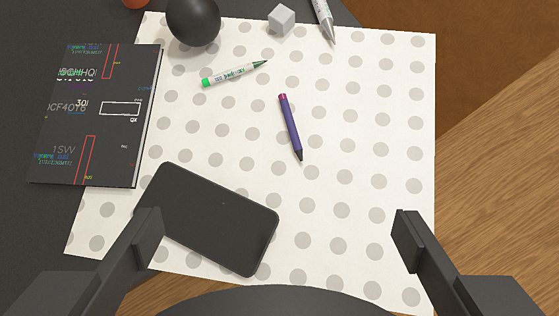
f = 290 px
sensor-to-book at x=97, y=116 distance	0.36 m
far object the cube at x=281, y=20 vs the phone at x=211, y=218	the cube
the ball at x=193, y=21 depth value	0.33 m
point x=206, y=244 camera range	0.31 m
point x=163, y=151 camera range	0.35 m
